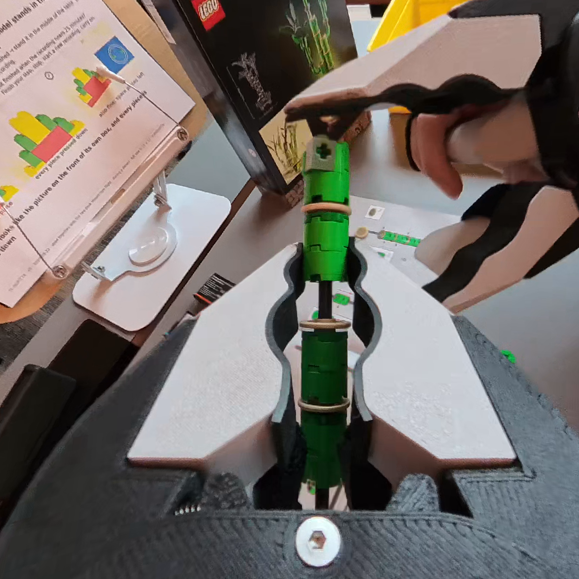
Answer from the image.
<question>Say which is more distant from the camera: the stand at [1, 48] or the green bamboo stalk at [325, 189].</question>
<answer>stand</answer>
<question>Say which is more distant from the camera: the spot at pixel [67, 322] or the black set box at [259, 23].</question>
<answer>spot at pixel [67, 322]</answer>
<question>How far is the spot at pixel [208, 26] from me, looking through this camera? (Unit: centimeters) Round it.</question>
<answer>34</answer>
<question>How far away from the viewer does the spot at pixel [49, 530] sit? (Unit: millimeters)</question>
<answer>60</answer>
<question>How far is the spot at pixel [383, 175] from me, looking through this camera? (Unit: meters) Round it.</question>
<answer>0.48</answer>
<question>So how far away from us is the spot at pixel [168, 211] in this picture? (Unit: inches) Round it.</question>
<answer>23</answer>
